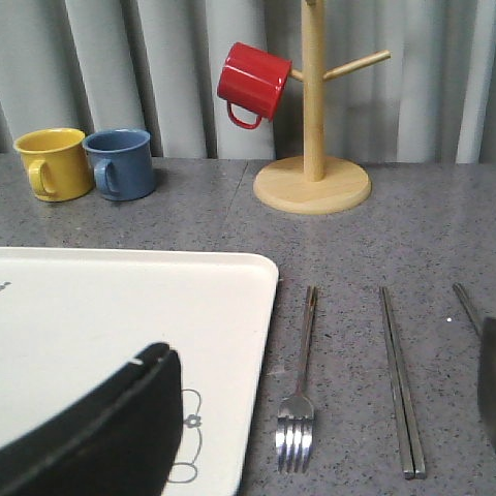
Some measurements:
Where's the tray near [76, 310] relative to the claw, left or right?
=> left
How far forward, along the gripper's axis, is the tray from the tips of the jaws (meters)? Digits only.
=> 0.286
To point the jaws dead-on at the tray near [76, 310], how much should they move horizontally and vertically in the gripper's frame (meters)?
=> left 0.214, down 0.141
